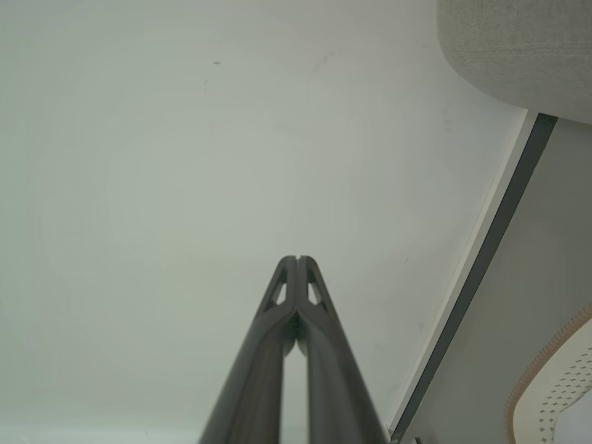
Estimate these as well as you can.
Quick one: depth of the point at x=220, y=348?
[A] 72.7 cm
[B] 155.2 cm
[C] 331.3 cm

[A]

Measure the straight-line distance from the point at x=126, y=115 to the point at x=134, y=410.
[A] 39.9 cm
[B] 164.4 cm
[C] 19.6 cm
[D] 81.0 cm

[D]

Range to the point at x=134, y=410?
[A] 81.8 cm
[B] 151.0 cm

[A]

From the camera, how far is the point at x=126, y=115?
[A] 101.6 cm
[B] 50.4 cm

[B]

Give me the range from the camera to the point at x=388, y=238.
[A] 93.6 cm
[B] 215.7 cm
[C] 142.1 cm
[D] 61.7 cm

[D]

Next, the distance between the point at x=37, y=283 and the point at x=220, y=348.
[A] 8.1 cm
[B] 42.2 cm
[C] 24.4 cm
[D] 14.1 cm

[B]

